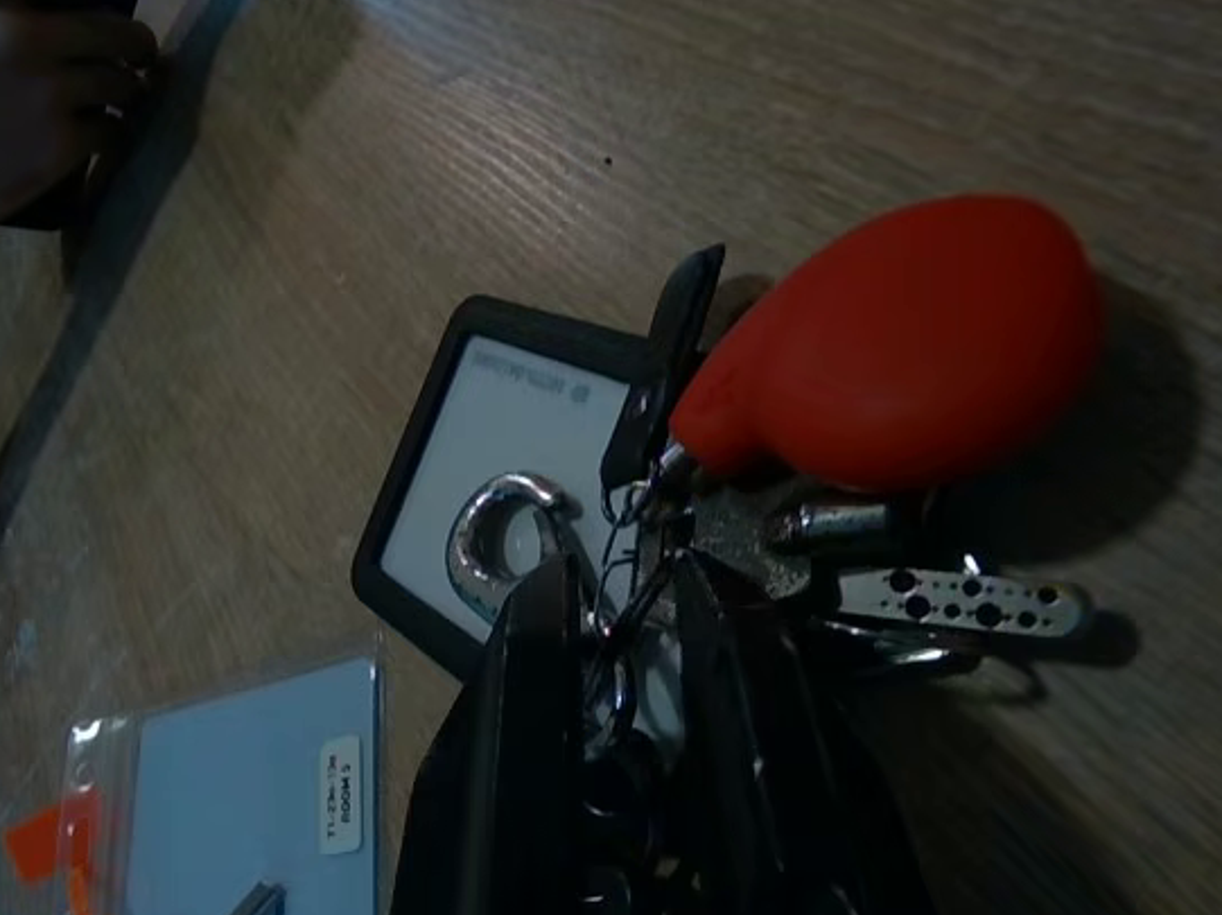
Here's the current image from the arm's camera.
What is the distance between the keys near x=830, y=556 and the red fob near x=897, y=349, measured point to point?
1.1 inches

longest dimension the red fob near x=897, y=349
It's 1.9 inches long.

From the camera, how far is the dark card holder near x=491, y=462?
I'd estimate 6.5 inches.

